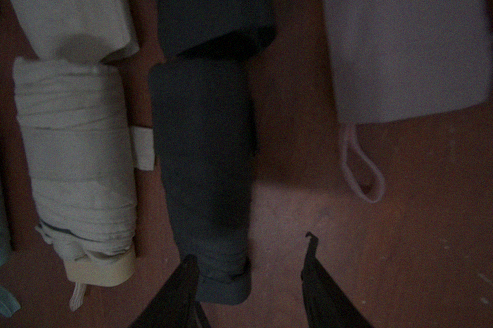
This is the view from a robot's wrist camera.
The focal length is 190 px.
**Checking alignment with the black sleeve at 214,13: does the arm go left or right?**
Left

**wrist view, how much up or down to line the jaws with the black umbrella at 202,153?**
Up by 4.1 cm

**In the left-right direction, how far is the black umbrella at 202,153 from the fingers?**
Left by 3.0 cm

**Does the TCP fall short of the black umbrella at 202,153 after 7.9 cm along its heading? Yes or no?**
No

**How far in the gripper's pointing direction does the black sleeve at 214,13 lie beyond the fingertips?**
Approx. 4.8 cm

